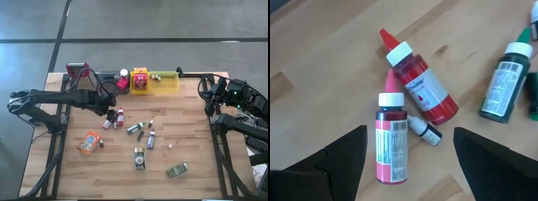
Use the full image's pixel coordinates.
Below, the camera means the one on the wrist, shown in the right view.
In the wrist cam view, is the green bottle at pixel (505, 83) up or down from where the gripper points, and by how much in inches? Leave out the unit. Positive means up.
0.2
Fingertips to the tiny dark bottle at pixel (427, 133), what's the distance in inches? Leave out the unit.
3.9
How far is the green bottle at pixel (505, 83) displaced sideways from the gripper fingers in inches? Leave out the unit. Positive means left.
-4.5
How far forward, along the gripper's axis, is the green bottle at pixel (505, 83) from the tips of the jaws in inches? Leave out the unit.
4.0
